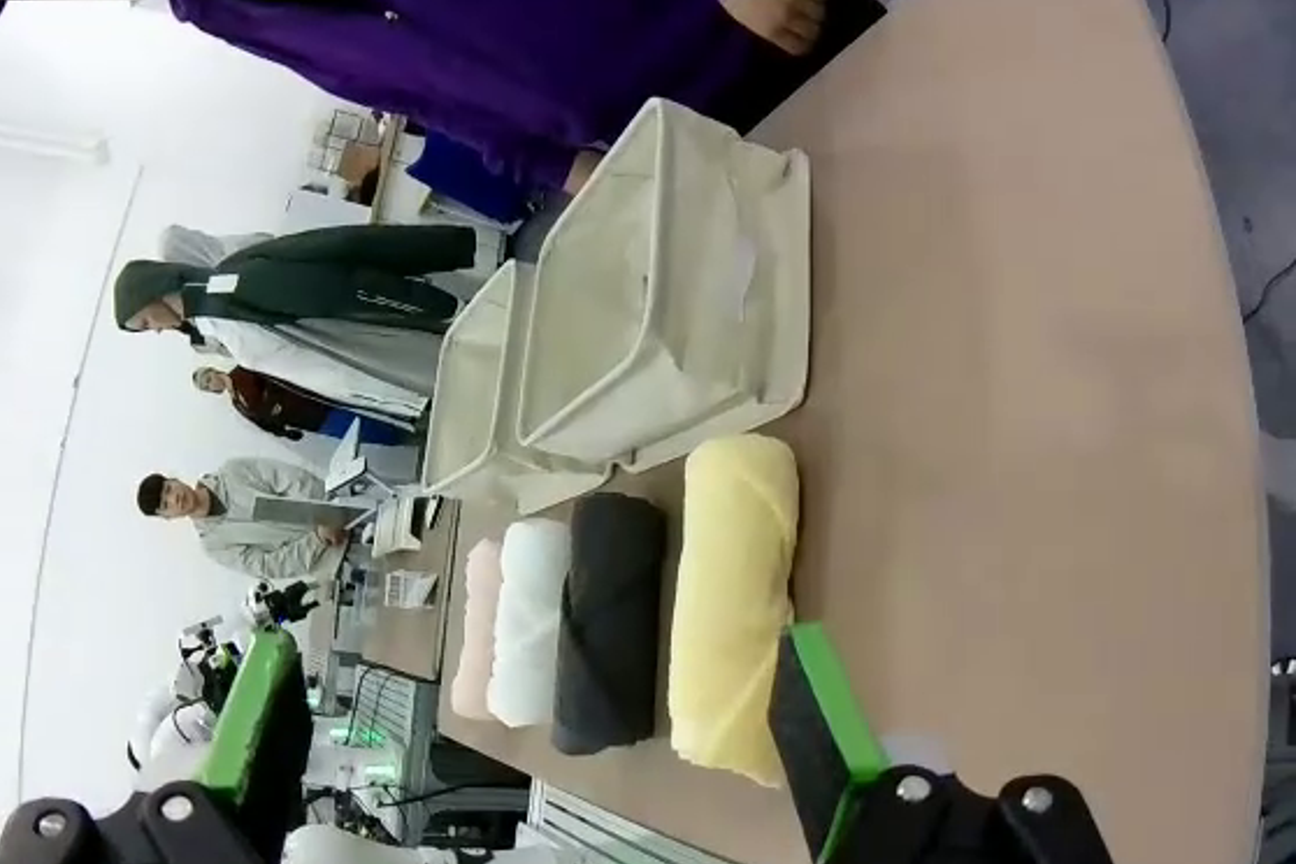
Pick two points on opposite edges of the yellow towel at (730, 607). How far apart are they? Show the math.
Actual span: about 7.6 cm
Edge pixels: (674, 604), (789, 612)
Apparent span = sqrt((789 - 674)^2 + (612 - 604)^2) = 115 px
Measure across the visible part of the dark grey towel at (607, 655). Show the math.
Actual span: about 20.9 cm
Edge pixels: (602, 748), (617, 496)
Apparent span = sqrt((617 - 602)^2 + (748 - 496)^2) = 252 px
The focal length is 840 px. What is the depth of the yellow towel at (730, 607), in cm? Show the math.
Distance from the camera = focal length * actual span / apparent span = 840 * 7.6 / 115 = 55.5 cm
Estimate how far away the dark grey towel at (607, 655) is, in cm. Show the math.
Distance from the camera = focal length * actual span / apparent span = 840 * 20.9 / 252 = 69.7 cm
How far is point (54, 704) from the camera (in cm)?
443.0
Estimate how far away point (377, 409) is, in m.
2.45
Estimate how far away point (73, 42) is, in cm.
446.6
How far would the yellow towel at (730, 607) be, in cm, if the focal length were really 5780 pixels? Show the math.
Distance from the camera = focal length * actual span / apparent span = 5780 * 7.6 / 115 = 382.0 cm
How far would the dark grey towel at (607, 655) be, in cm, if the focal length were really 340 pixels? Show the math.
Distance from the camera = focal length * actual span / apparent span = 340 * 20.9 / 252 = 28.2 cm
